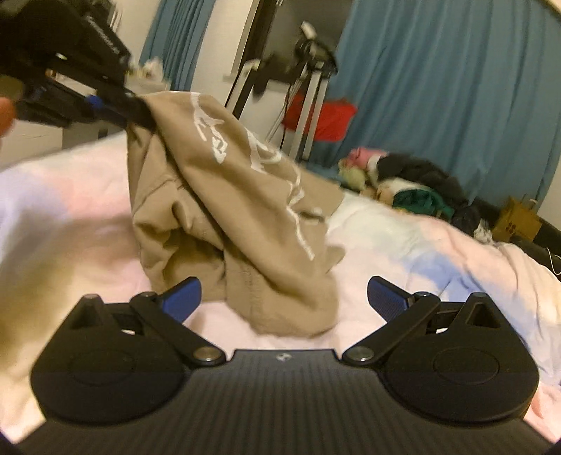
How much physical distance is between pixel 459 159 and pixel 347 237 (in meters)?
1.322

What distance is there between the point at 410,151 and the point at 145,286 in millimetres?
1524

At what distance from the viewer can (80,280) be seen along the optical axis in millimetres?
170

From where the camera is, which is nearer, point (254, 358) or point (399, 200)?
point (254, 358)

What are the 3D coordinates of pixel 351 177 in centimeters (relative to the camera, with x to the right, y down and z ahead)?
(32.7, -20.6, 124.6)

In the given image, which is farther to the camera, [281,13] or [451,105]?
[281,13]

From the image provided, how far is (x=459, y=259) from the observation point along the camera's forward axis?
1.352ft

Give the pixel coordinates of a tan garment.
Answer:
(242, 210)

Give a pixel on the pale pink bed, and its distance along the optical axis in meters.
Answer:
(403,245), 0.405 meters

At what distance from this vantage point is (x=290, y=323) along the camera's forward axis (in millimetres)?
190

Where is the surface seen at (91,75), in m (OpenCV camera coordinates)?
(-0.125, -0.094, 0.114)

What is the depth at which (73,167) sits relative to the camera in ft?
1.012

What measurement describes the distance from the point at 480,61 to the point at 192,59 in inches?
73.66

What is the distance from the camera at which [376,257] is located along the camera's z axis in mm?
361

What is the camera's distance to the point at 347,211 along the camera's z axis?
47.3 centimetres

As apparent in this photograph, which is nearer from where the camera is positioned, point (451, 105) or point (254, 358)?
point (254, 358)

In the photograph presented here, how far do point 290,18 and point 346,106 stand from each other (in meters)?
0.993

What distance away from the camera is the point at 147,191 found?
164 millimetres

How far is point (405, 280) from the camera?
0.323 metres
